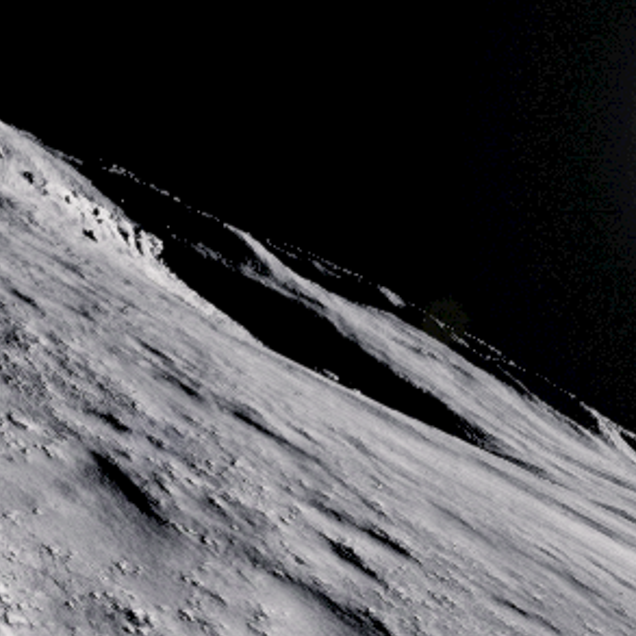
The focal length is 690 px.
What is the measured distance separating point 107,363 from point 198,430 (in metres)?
1.59

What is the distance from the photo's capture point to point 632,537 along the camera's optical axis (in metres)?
52.3

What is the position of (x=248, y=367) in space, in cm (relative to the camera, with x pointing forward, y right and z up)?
(1414, -141, -110)

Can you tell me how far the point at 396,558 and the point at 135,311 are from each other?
8.91 metres

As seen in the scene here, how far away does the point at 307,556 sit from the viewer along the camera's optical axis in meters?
5.06

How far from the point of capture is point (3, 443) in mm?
4398

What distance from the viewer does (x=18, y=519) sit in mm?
3574

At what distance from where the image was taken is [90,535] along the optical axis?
12.4ft

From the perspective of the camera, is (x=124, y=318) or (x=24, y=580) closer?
(x=24, y=580)

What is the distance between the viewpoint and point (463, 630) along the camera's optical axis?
517 centimetres

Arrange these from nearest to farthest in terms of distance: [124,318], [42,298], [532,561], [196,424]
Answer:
[196,424]
[532,561]
[42,298]
[124,318]

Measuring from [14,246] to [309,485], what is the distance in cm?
927

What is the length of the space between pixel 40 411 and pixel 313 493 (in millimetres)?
2813

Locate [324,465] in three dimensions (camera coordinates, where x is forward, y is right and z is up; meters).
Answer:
(8.33, 0.08, -1.84)

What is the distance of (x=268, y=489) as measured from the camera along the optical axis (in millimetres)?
6232

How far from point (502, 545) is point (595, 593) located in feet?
4.57

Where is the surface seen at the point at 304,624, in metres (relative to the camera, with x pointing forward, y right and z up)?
(3.98, -0.08, -1.83)

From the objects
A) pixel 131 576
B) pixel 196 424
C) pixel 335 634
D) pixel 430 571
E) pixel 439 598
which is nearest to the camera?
pixel 131 576

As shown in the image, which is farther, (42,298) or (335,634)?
(42,298)

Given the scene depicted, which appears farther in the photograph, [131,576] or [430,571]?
[430,571]

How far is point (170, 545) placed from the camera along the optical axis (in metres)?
4.13

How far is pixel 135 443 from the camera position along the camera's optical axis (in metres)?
5.64

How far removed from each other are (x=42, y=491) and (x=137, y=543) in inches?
25.3
